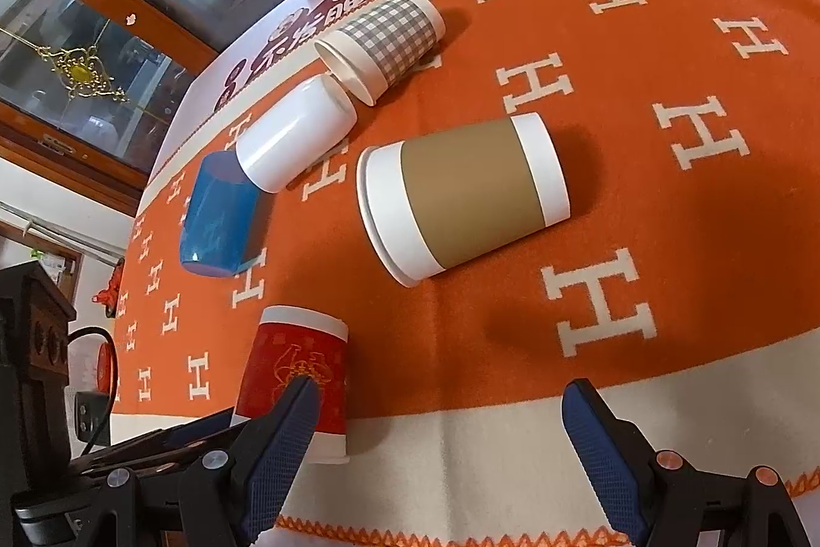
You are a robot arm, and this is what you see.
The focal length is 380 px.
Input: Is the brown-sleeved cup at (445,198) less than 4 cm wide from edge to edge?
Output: no
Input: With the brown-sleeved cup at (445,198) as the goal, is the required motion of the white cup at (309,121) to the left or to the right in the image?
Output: right
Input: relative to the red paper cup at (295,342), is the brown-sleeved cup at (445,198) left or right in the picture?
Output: right
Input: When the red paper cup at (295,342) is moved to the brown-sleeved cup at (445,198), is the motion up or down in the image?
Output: up
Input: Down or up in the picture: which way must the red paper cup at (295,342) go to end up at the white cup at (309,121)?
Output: up
